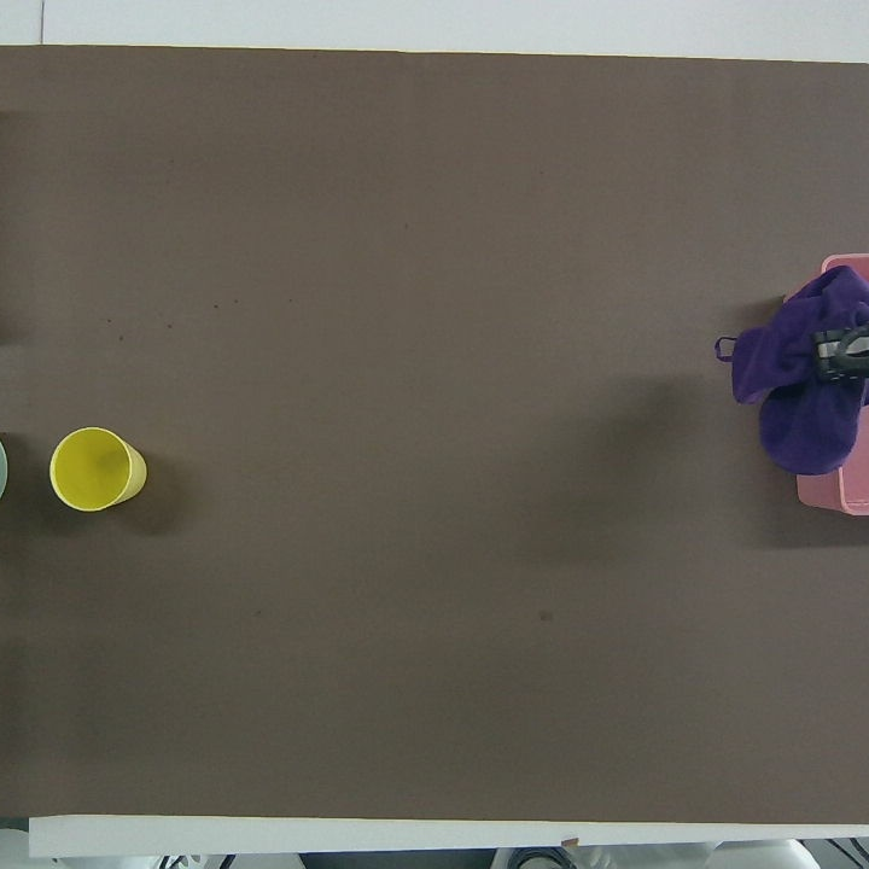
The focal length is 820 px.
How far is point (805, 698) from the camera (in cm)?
83.2
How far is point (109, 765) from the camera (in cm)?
81.9
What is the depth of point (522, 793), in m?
0.819
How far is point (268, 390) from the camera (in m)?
0.855
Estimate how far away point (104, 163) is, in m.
0.877
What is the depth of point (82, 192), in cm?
87.5
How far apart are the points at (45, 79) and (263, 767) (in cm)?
75.4
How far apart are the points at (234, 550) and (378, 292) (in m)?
0.307
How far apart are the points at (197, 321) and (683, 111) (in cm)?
56.5
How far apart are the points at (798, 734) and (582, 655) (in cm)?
22.8
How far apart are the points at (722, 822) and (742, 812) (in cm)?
2.3
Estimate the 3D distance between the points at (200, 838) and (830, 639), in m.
0.665
